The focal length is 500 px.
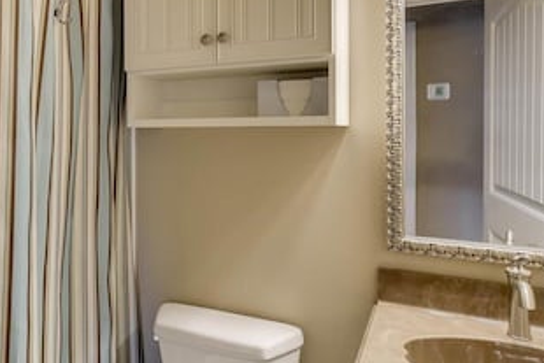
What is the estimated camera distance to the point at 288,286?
162 cm

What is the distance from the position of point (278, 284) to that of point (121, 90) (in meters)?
0.83

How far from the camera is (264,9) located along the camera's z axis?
1350 millimetres

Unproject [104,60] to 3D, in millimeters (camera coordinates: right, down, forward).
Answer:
(-549, -397, 1523)

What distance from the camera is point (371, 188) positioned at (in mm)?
1519

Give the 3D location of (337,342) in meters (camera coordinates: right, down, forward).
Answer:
(0.17, 0.47, 1.60)

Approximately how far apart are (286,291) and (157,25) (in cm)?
92

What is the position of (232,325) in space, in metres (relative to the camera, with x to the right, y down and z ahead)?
(-0.13, 0.43, 1.55)

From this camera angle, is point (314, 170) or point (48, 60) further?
point (314, 170)

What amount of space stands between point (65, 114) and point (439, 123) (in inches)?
41.3

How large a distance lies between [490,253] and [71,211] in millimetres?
1151

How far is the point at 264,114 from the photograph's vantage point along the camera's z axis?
1.53m

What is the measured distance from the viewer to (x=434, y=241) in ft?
4.83

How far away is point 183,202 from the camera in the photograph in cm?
172

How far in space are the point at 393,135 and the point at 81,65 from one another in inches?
36.8

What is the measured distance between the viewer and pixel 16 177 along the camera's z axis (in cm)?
115

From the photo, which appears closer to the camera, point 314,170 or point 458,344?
point 458,344

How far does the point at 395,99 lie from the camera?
1.46 m

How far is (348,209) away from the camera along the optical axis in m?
1.55

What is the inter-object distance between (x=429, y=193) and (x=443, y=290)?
0.83 feet
